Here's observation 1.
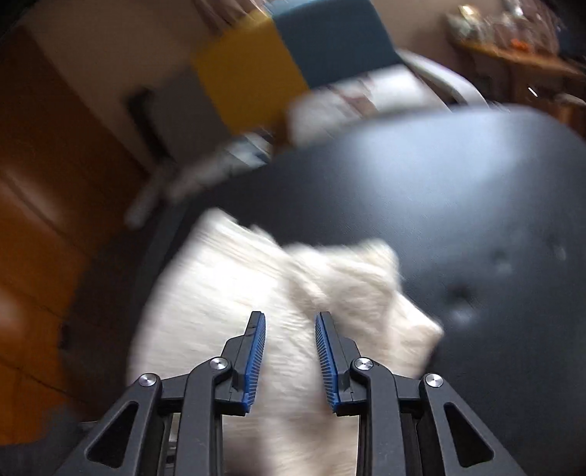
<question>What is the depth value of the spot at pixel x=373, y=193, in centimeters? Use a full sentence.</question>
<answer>The estimated depth of the spot at pixel x=373, y=193 from the camera is 32.5cm.</answer>
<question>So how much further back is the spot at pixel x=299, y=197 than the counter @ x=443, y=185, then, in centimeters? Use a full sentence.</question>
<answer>The extra depth of the spot at pixel x=299, y=197 over the counter @ x=443, y=185 is 11.7cm.</answer>
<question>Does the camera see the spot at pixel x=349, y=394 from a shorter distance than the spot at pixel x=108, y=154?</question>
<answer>yes</answer>
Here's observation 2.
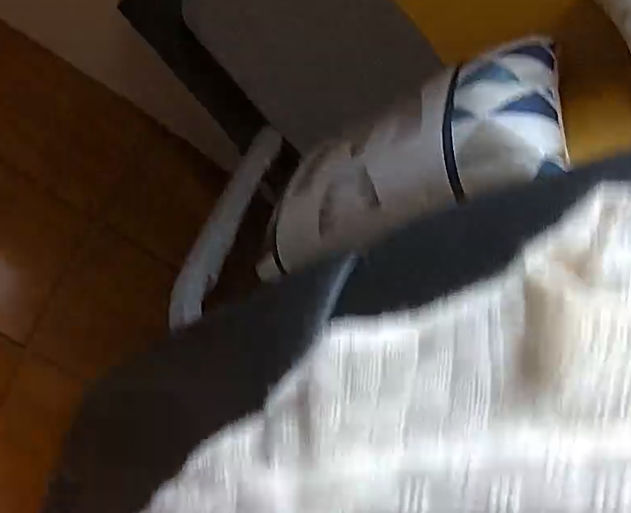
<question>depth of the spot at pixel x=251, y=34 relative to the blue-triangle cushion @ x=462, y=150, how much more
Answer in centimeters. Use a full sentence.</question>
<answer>Along the viewing axis, the spot at pixel x=251, y=34 lies beyond the blue-triangle cushion @ x=462, y=150 by 32.8cm.</answer>
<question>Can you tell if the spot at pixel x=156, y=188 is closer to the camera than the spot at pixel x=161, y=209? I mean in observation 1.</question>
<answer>no</answer>
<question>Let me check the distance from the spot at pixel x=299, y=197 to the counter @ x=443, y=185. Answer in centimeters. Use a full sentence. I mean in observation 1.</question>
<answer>The segment joining the spot at pixel x=299, y=197 and the counter @ x=443, y=185 has a length of 22.6cm.</answer>
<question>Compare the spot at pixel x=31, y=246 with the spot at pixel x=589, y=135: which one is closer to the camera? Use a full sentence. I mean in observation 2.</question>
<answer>Looking at the spot at pixel x=31, y=246 and the spot at pixel x=589, y=135, the camera sits closer to the spot at pixel x=589, y=135.</answer>
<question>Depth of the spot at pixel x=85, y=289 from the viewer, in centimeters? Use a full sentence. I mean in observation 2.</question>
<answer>The distance from the camera to the spot at pixel x=85, y=289 is 115.0cm.</answer>
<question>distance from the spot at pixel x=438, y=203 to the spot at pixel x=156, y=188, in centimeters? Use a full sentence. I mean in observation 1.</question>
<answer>The distance separating the spot at pixel x=438, y=203 and the spot at pixel x=156, y=188 is roughly 115.0cm.</answer>
